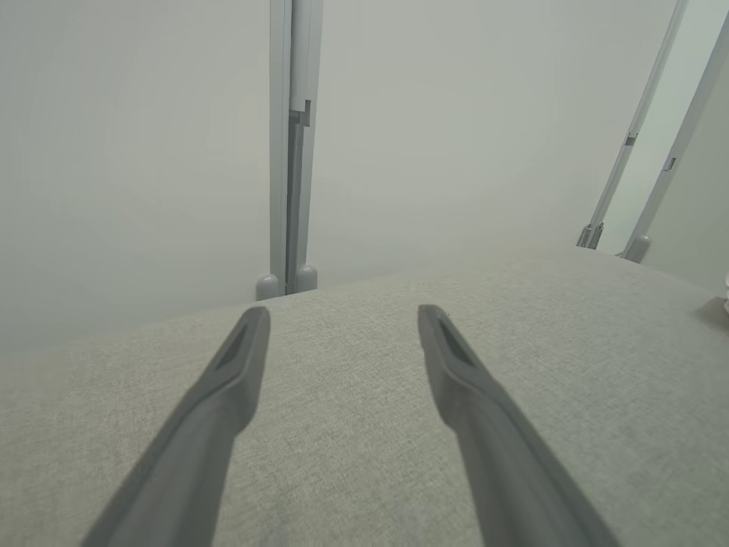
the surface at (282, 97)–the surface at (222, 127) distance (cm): 9
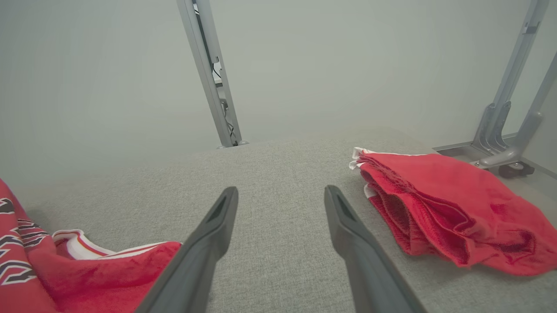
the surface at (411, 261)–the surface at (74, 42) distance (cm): 83
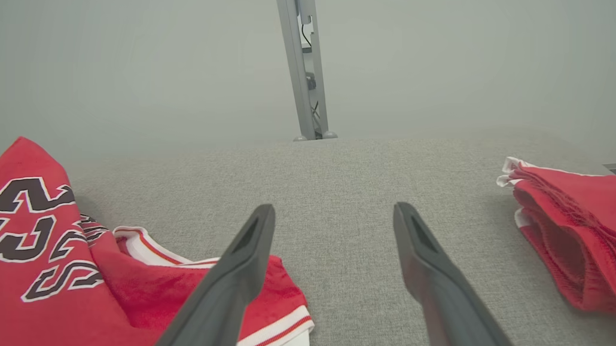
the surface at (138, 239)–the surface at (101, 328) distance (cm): 11
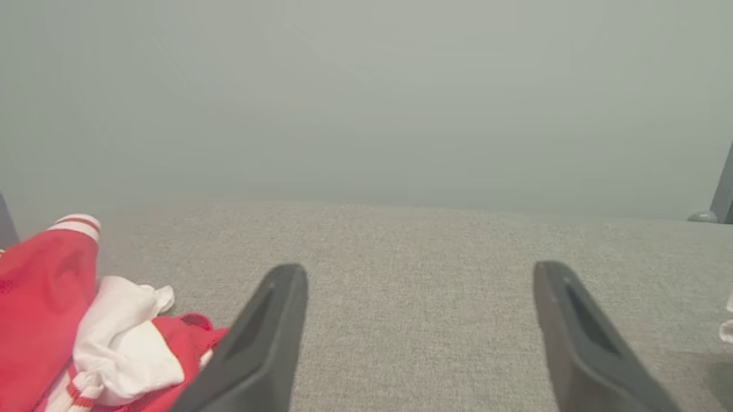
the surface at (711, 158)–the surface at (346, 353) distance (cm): 61
